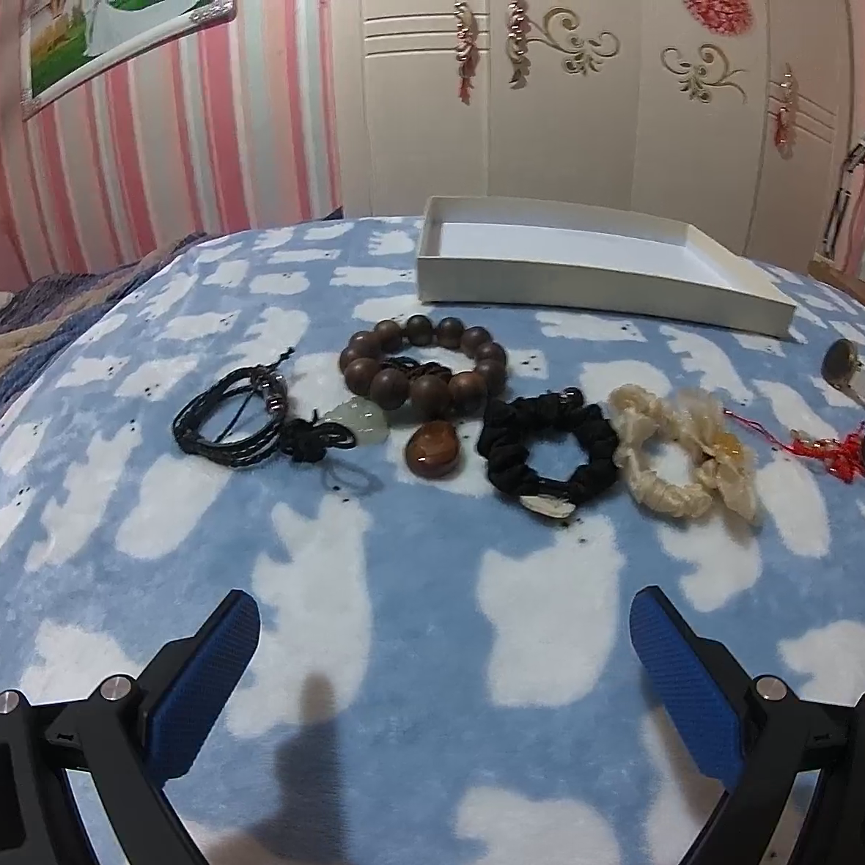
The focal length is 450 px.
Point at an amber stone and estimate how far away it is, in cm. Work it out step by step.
Location: (434, 449)
Opposite edges: (403, 450), (461, 450)
Span in pixels = 461 - 403 = 58 px
True span ≈ 2.5 cm
Distance = focal length · true span / span in pixels = 450 · 2.5 / 58 = 19.4 cm
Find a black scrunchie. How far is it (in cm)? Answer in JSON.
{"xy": [547, 455], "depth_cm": 20.1}
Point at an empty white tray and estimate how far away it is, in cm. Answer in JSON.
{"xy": [597, 290], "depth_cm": 30.0}
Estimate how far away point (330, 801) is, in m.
0.099
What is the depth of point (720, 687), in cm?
6.5
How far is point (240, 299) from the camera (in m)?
0.333
